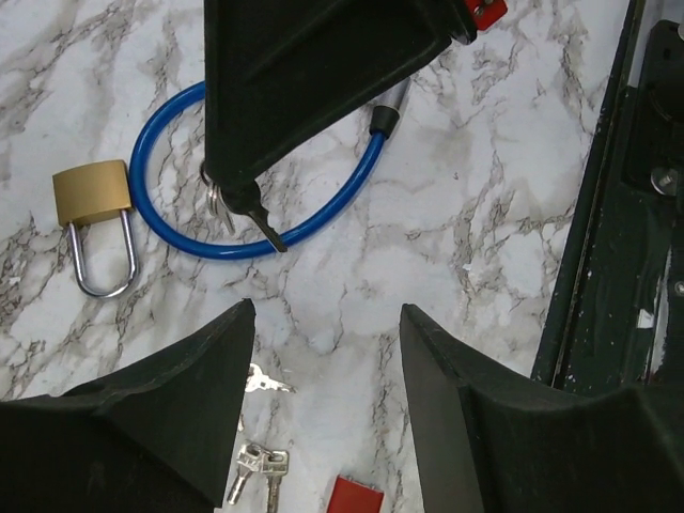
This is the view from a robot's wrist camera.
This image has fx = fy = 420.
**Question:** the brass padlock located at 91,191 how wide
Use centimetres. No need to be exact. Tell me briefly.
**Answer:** The brass padlock located at 91,191 measures 5 centimetres across.

